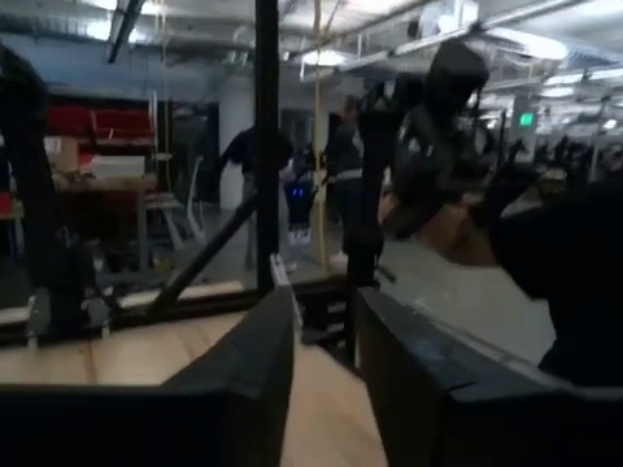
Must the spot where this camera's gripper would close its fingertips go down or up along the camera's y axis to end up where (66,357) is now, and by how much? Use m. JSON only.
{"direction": "down", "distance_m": 0.171}

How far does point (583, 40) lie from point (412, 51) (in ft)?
5.687

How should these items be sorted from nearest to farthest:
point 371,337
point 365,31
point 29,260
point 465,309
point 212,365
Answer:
1. point 212,365
2. point 371,337
3. point 29,260
4. point 465,309
5. point 365,31

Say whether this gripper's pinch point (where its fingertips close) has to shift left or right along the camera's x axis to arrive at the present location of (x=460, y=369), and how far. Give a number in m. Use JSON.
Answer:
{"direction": "right", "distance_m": 0.017}

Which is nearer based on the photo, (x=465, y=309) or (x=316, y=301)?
(x=316, y=301)

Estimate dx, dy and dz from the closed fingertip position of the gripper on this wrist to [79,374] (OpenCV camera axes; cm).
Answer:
(-33.7, 18.1, 47.3)

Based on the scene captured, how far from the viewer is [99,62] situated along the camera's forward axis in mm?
4067

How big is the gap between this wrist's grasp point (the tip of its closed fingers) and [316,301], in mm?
802

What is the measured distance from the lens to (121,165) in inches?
103.64

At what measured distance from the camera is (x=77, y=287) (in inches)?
26.80

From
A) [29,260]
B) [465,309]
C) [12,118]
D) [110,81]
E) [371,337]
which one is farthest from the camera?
[110,81]

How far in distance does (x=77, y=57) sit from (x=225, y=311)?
424.2 centimetres

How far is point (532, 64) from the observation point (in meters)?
4.598

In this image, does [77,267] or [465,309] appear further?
[465,309]

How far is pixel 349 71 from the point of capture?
4.739 meters

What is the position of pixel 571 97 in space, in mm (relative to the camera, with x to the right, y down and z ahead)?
(2789, -1454, 4592)

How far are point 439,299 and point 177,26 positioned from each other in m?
3.643

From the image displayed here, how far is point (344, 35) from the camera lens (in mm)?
4600

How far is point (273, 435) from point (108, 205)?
129.52 inches

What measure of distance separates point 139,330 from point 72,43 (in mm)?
4297

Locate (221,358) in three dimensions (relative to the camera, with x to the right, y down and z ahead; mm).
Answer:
(-14, 20, 66)

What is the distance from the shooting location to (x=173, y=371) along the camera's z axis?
1.965 ft

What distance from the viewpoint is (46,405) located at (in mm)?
33

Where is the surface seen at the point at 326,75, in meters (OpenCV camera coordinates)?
(0.165, -1.766, 4.730)

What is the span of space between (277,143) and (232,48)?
414.8cm

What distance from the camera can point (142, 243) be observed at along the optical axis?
9.446 ft
